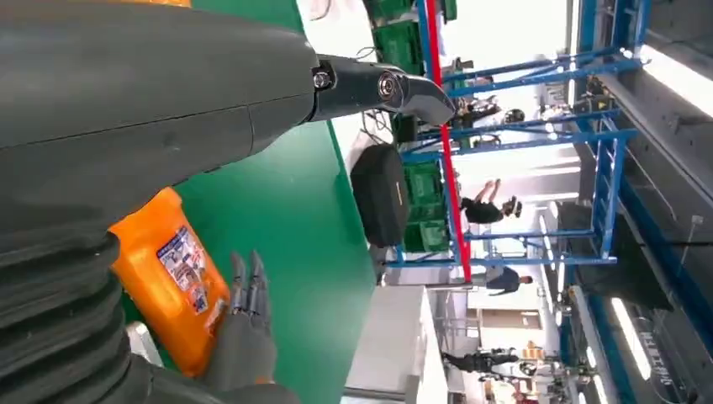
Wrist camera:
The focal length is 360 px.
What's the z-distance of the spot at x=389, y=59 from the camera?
I'd say 2.46 meters.
